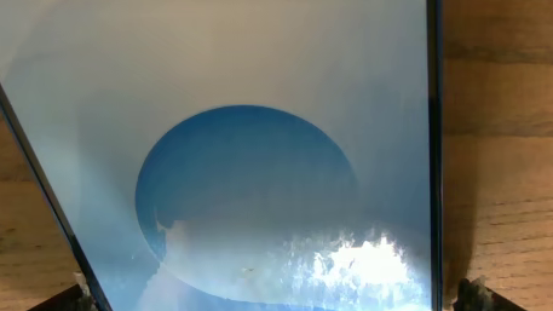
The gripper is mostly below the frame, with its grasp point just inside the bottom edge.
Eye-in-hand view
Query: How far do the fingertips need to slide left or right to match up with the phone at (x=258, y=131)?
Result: Left 0.4 cm.
